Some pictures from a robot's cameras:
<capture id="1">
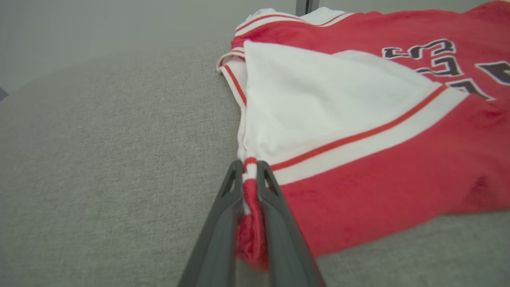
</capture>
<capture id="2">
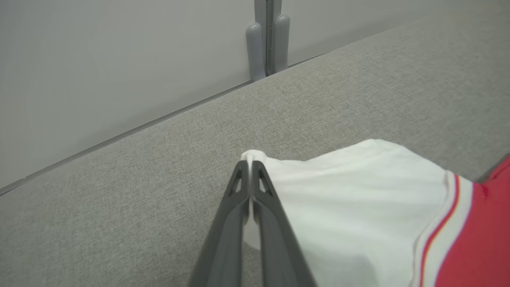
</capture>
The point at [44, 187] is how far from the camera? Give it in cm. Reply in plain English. Roughly 16.6 cm from the viewpoint.
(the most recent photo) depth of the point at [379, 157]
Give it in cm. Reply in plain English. I'd say 15.5 cm.
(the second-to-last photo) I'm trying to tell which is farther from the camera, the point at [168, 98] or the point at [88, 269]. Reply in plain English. The point at [168, 98], I'd say.
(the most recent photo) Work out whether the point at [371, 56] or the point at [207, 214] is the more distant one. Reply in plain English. Probably the point at [371, 56].
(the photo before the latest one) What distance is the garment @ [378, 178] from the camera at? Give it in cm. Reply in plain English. The camera is 9.7 cm from the garment @ [378, 178].
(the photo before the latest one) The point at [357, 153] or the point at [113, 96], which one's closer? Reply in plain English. Pretty sure it's the point at [357, 153].
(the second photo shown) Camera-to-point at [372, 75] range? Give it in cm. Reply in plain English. Roughly 20.1 cm from the viewpoint.
